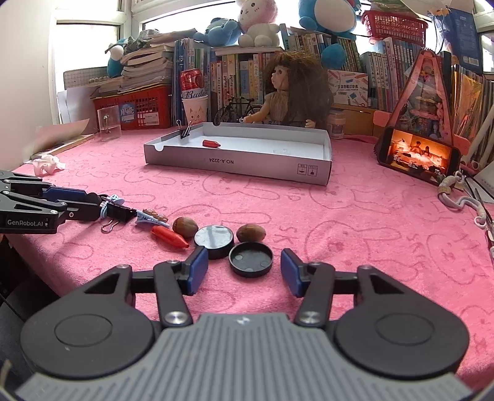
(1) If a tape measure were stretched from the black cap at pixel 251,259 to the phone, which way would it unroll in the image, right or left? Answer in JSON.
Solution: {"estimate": "right"}
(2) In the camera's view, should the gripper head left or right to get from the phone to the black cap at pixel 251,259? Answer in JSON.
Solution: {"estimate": "left"}
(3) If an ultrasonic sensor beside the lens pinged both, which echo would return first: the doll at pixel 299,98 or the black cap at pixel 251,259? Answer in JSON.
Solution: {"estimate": "the black cap"}
